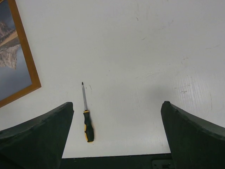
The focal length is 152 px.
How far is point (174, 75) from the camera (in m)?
0.434
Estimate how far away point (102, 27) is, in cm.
50.5
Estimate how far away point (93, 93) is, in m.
0.511
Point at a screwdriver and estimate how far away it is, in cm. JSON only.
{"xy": [88, 125], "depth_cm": 49.1}
